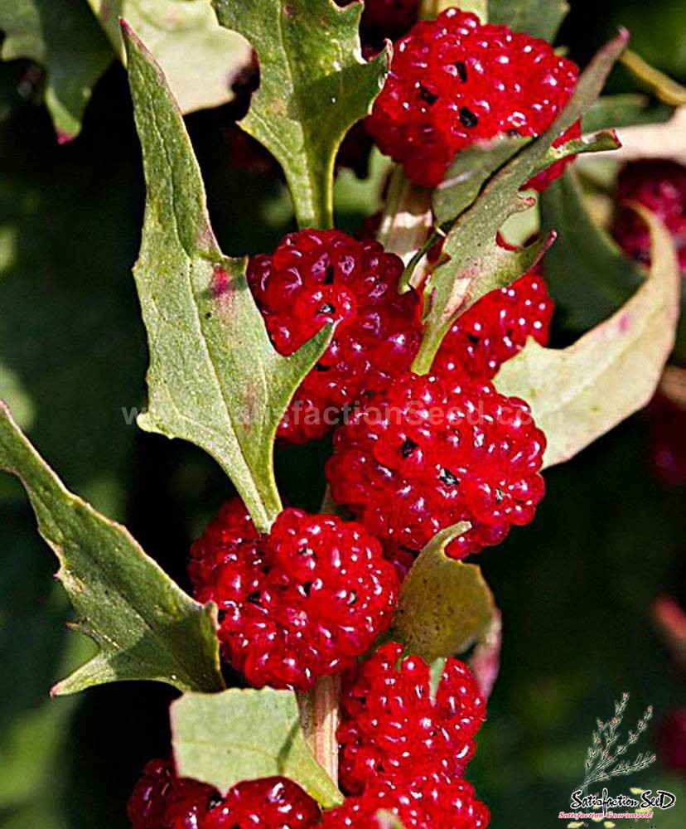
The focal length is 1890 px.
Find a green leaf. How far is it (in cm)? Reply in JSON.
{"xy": [203, 314], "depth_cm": 11.3}
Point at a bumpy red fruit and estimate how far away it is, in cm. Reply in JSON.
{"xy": [439, 463], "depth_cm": 11.2}
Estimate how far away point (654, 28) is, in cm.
16.4
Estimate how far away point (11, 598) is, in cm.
15.5
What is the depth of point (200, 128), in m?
0.148
